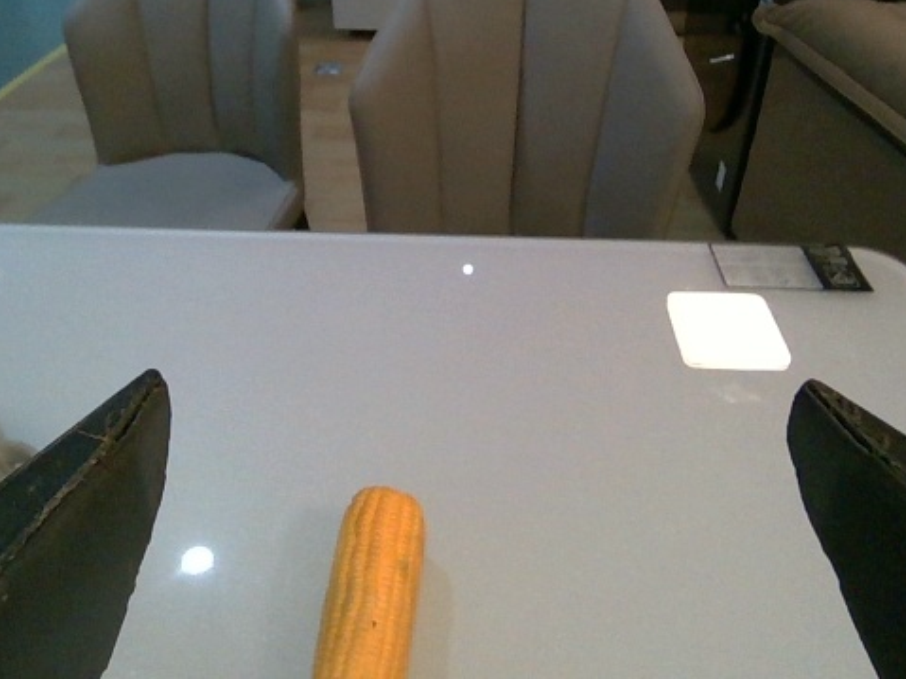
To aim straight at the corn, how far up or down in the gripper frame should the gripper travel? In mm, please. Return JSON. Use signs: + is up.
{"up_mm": -286}
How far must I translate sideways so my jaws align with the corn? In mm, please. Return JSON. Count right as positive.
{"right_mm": -28}
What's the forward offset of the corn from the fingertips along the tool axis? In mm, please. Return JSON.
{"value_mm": 196}
